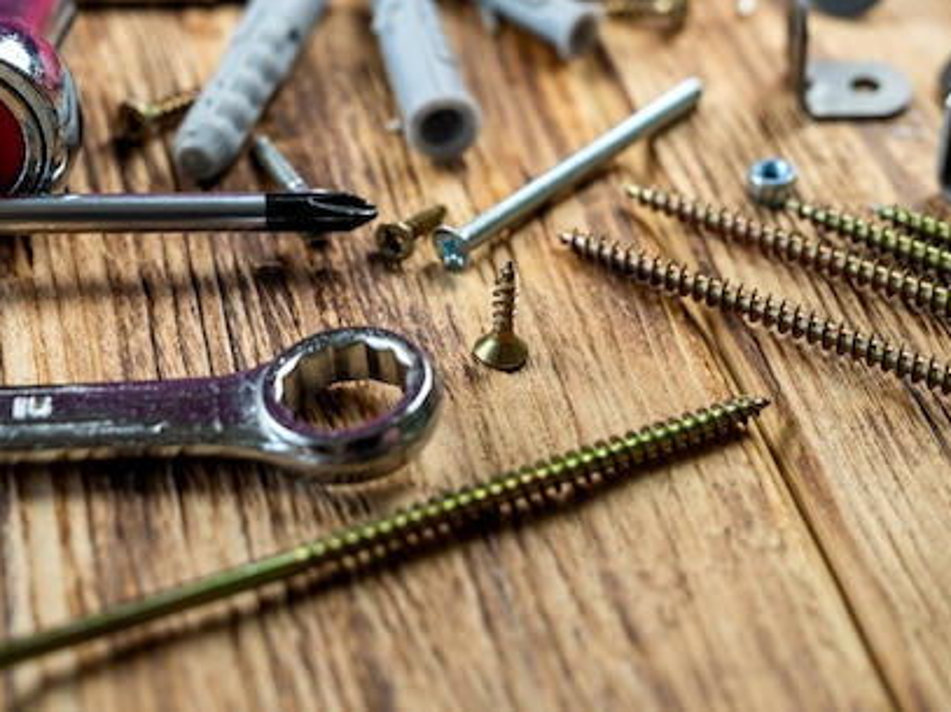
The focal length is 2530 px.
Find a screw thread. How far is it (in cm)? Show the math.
Location: (536, 482)
Endpoints: (302, 556), (765, 402)
Size in the image = √((765 - 302)² + (556 - 402)²) = 488 px
True size ≈ 6.4 cm
Depth = focal length · true size / size in the image = 2530 · 6.4 / 488 = 33.2 cm
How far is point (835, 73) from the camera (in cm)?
41.1
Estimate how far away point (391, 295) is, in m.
0.368
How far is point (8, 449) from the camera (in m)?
0.333
